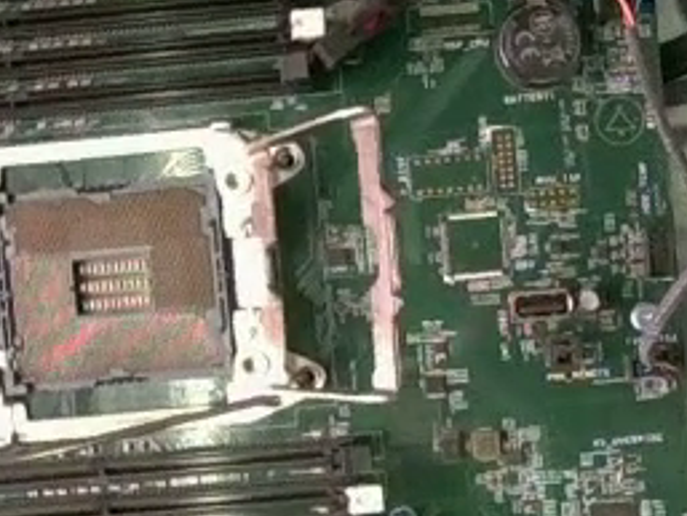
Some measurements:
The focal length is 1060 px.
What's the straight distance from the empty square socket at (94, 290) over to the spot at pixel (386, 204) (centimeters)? About 10.0cm.
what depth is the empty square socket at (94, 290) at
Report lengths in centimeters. About 28.2cm.
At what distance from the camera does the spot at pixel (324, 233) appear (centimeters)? About 27.5cm.
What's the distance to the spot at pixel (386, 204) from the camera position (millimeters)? About 215mm.
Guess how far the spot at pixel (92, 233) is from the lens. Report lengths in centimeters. About 28.1cm.
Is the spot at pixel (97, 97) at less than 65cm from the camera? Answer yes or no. Yes.
